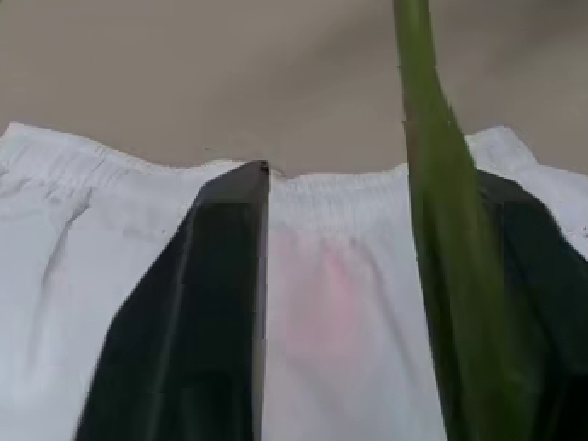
the point at (259, 137) camera range ... 323 millimeters
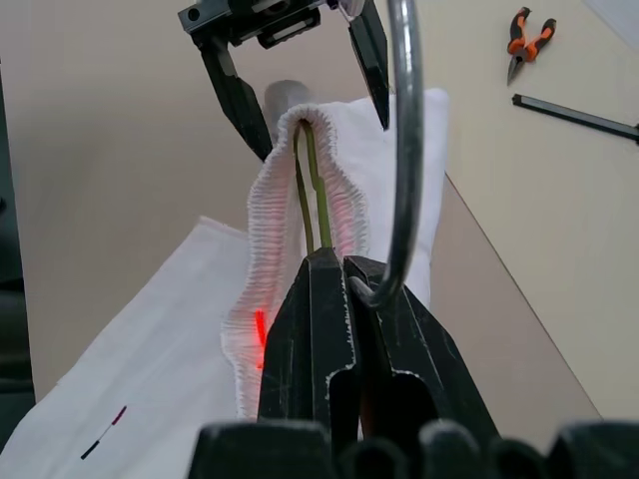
the curved hook @ (405, 149) camera range ... 63 millimeters
